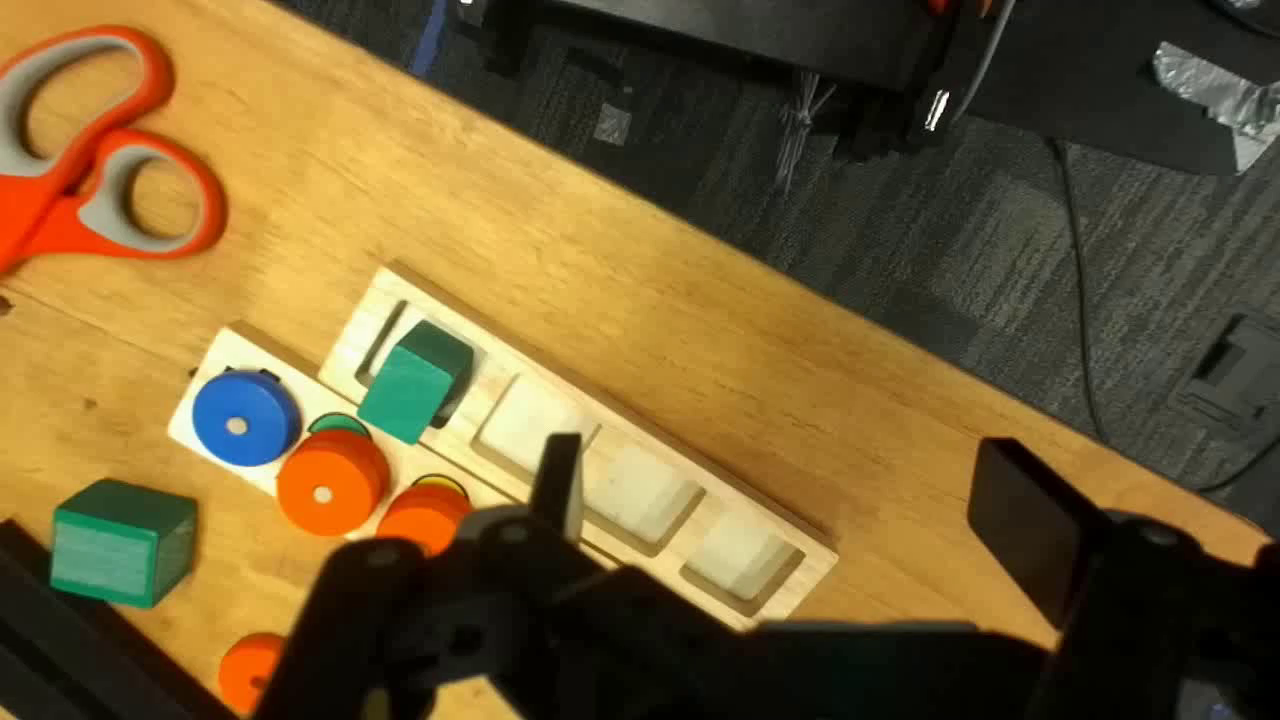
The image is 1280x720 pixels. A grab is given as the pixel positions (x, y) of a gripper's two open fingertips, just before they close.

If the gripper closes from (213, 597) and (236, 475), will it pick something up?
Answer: No

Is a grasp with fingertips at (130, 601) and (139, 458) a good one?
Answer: Yes

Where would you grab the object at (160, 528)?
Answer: [[114, 610], [162, 450]]

